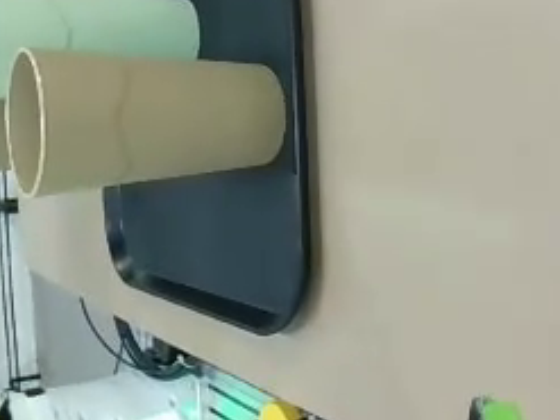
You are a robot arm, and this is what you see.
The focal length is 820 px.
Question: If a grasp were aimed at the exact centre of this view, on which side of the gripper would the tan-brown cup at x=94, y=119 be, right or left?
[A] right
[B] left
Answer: B

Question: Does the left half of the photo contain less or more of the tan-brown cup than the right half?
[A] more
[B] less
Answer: A

